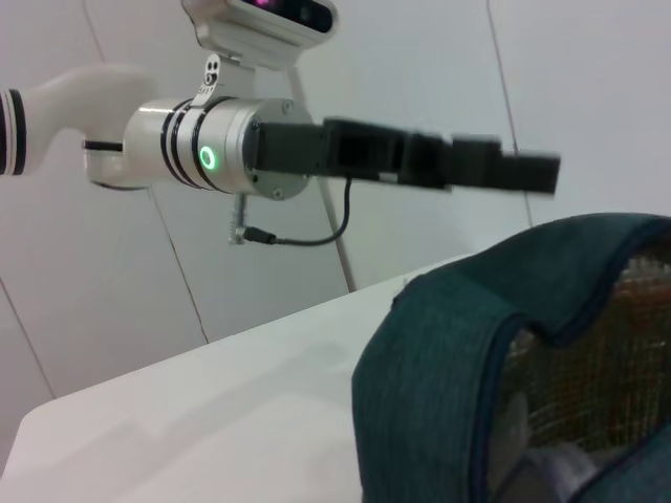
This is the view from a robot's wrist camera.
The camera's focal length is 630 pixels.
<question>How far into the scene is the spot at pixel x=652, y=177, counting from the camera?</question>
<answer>50.6 centimetres, roughly.</answer>
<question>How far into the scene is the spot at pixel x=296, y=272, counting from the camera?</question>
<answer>162.6 centimetres, roughly.</answer>
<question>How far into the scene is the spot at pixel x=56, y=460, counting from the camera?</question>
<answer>57.8 centimetres, roughly.</answer>
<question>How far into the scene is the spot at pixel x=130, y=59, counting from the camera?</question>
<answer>142.4 centimetres, roughly.</answer>
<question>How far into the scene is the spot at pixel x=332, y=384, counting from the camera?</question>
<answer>59.7 centimetres, roughly.</answer>
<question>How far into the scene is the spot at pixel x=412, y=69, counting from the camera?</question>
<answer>82.9 centimetres, roughly.</answer>
